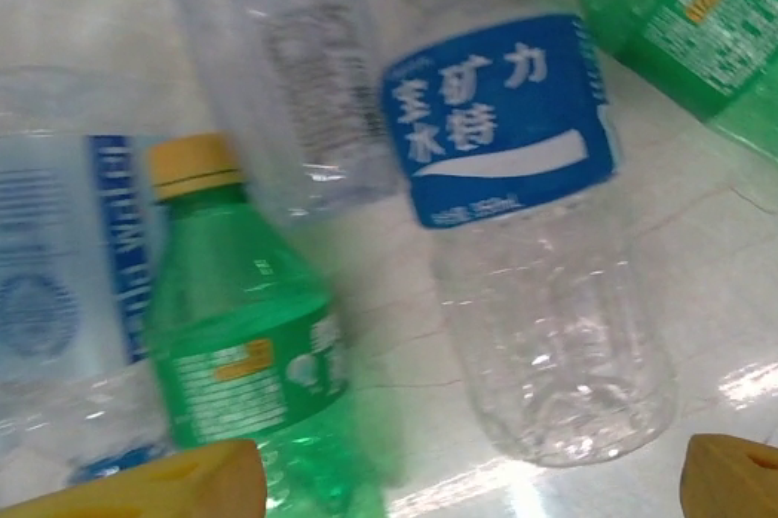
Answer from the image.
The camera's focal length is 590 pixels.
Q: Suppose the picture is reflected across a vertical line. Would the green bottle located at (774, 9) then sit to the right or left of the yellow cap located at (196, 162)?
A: left
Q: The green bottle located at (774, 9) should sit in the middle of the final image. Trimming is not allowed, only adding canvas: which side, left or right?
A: right
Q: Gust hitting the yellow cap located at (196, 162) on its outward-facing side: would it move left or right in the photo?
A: right
